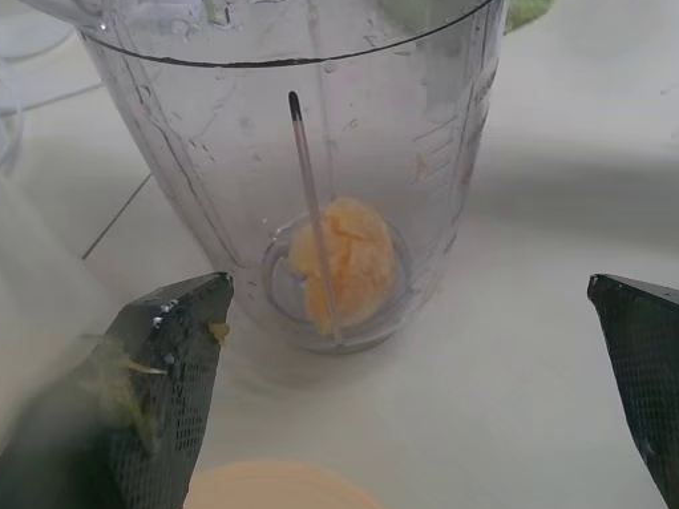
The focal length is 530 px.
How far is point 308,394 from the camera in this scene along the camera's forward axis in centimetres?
23.8

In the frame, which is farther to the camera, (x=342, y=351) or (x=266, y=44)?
(x=342, y=351)

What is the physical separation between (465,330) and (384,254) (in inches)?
3.15

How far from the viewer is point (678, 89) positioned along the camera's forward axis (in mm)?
375

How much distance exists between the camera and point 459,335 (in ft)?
0.825

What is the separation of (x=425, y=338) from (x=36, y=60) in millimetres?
436

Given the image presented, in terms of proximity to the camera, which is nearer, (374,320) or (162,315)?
(162,315)

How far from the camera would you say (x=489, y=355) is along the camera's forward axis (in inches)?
9.57

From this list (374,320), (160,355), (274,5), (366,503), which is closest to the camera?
(160,355)

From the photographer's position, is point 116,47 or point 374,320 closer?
point 116,47

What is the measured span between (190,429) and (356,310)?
145 millimetres

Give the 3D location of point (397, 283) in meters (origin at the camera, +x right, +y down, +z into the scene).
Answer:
(0.026, 0.013, 0.229)

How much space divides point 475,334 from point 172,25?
0.635 feet

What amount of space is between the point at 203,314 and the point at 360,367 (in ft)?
0.550

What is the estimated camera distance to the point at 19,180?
1.202 feet

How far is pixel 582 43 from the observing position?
0.424m

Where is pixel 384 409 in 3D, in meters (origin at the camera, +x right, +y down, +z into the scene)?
(0.020, 0.068, 0.230)

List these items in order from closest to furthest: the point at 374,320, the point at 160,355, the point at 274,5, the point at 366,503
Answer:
the point at 160,355 → the point at 274,5 → the point at 366,503 → the point at 374,320

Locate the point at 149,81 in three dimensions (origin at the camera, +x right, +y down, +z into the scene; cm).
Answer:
(-4.6, -4.2, 12.7)

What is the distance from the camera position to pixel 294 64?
112 millimetres

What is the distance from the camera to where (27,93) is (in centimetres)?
43.6

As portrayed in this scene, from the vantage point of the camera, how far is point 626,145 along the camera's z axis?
336 millimetres
